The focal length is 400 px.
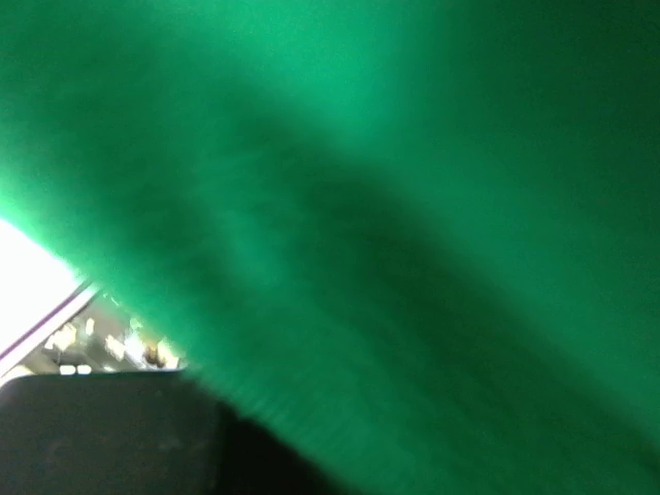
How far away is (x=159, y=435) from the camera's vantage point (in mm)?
31

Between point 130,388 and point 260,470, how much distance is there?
13 millimetres

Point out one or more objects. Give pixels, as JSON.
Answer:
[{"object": "green t-shirt", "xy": [361, 206]}]

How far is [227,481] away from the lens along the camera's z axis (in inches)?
1.16

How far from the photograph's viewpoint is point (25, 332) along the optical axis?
0.490m

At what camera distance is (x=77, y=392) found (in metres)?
0.034

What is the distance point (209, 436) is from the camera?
3.1cm

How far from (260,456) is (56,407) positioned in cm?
1.7

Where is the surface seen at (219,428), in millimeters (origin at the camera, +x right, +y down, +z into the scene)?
(-9, 14, 32)

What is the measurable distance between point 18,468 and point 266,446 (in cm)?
1.8

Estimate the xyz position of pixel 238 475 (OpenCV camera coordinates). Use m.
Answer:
(-0.007, 0.017, 0.030)

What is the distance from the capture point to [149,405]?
33 mm

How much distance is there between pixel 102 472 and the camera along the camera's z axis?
3.0 centimetres

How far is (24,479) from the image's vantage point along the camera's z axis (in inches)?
1.16
